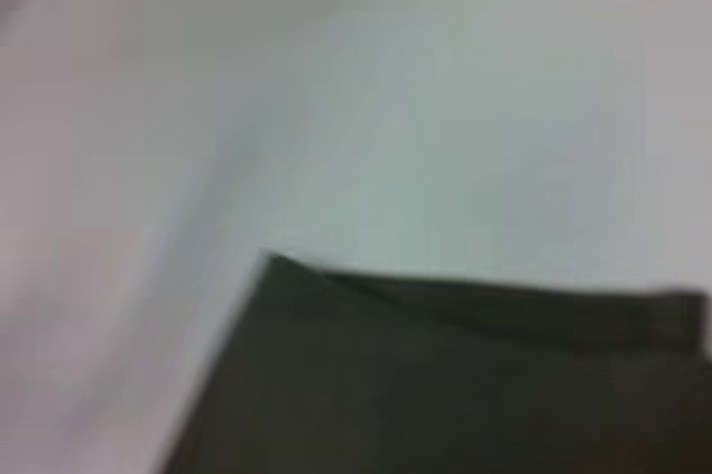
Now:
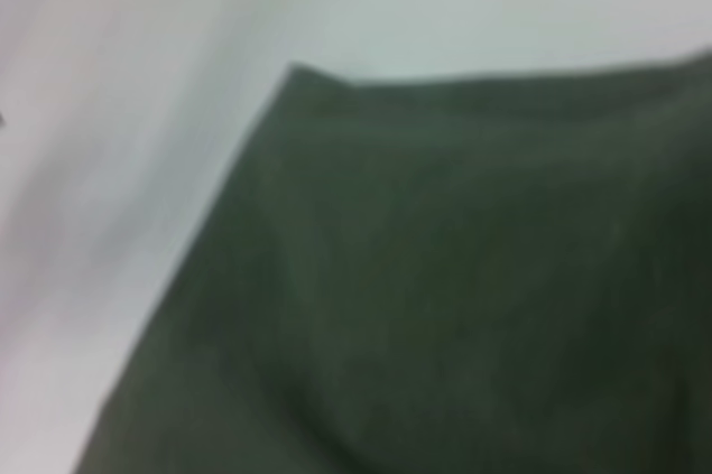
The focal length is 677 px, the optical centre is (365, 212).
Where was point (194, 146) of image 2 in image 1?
[137, 299]
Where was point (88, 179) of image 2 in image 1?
[18, 328]
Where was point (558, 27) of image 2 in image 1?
[511, 206]
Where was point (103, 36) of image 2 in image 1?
[38, 163]
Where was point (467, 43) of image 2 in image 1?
[421, 212]
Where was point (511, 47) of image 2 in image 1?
[466, 222]
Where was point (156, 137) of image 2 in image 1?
[95, 284]
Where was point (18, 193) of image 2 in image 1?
out of view
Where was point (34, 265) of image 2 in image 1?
out of view
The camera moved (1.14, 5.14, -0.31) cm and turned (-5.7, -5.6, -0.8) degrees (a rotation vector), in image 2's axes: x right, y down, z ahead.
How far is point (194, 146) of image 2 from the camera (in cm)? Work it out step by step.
Same point in image 1: (137, 299)
Lens distortion: small
Corrected for the turn = (137, 299) rotated by (5.7, 5.6, 0.8) degrees = (209, 227)
Shift in y = 227 - 146 = 81 px
Pixels from centre = 227 - 212 = 15 px
Depth = (focal length * move down - pixels from centre * move ahead) / shift = (677 * 5.14 - 15 * (-0.31)) / 81 = (3479.78 - (-4.65)) / 81 = 3484.43 / 81 = 43.0 cm
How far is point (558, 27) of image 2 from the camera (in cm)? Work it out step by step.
Same point in image 1: (511, 206)
Lens distortion: small
Corrected for the turn = (511, 206) rotated by (5.7, 5.6, 0.8) degrees = (584, 140)
Shift in y = 140 - 27 = 113 px
Pixels from centre = 140 - 212 = -72 px
Depth = (focal length * move down - pixels from centre * move ahead) / shift = (677 * 5.14 - (-72) * (-0.31)) / 113 = (3479.78 - 22.32) / 113 = 3457.46 / 113 = 30.6 cm
